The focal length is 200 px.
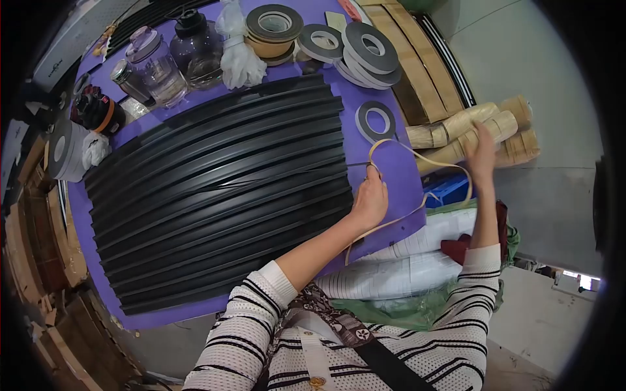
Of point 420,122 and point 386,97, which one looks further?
point 420,122

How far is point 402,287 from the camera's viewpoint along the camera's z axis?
78.7 centimetres

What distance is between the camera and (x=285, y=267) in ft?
0.905

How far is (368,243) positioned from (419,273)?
1.416 feet

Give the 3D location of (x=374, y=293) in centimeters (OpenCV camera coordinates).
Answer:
(34.3, 41.4, 85.1)

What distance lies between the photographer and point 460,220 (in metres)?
0.654

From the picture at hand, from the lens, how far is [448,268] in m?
0.696

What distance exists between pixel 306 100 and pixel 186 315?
67.4 cm

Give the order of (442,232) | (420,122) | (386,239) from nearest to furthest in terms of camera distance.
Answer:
(386,239) → (442,232) → (420,122)

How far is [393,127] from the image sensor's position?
508 mm

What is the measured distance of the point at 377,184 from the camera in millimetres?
318

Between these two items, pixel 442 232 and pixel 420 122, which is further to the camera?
pixel 420 122

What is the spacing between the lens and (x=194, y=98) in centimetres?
41.8

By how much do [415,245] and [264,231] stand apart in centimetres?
70.2

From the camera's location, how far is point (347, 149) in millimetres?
493

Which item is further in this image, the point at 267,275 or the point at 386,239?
the point at 386,239

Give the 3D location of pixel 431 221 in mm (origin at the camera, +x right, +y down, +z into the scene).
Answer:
(546, 65, 721)

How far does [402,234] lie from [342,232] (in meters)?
0.363

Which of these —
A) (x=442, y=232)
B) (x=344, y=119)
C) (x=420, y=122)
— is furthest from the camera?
(x=420, y=122)

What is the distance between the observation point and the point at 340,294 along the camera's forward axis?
93.9 cm

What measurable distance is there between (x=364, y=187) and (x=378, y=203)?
0.126 feet

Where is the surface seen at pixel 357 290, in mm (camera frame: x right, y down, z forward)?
(268, 410, 890)

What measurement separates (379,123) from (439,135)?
0.710 meters
